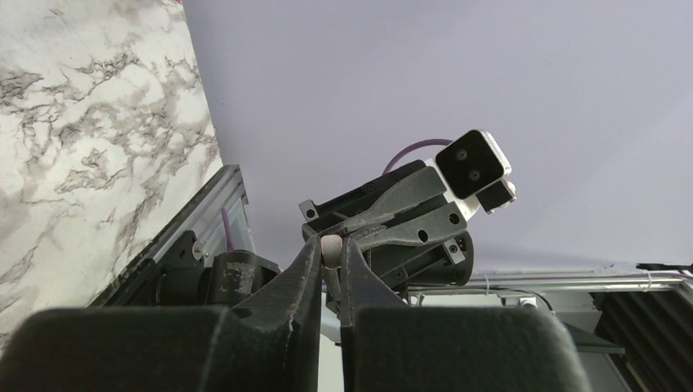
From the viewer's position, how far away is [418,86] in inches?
23.91

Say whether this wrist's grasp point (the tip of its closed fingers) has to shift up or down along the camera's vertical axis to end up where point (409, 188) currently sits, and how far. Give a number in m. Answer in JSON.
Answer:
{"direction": "up", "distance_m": 0.027}

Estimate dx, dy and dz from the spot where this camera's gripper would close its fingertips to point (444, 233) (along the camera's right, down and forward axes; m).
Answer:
(0.068, 0.002, 0.078)

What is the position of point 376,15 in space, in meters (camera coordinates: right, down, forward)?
(0.042, -0.293, 0.560)

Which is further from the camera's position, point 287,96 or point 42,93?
point 287,96

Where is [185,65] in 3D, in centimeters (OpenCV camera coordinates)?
(-25.3, -20.8, 54.1)

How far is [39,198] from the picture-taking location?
29.9 centimetres

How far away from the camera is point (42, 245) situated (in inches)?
11.86

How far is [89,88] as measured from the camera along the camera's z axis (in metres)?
0.355

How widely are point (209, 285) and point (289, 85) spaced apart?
0.369 metres

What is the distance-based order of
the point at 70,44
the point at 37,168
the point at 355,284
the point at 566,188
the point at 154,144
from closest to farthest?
the point at 355,284, the point at 37,168, the point at 70,44, the point at 154,144, the point at 566,188

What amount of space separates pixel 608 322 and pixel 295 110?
3.208m

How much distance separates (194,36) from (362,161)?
14.15 inches

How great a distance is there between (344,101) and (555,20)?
35.1 cm

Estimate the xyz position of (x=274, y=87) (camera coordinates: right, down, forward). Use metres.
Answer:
(-0.133, -0.200, 0.626)

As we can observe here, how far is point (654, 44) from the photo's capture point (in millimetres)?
534

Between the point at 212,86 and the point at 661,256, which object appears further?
the point at 661,256

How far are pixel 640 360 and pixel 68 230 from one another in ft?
10.896

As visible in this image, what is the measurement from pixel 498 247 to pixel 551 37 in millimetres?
414

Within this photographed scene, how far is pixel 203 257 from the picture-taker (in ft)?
1.835

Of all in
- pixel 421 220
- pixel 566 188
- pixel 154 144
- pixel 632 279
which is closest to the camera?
pixel 421 220

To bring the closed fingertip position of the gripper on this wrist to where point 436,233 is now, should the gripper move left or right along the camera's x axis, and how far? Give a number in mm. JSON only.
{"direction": "right", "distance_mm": 62}

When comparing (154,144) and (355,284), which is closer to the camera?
(355,284)

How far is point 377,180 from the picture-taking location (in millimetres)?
251

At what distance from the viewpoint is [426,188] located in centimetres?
23.6

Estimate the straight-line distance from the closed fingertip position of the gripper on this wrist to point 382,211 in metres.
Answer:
0.053

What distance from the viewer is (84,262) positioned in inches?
13.49
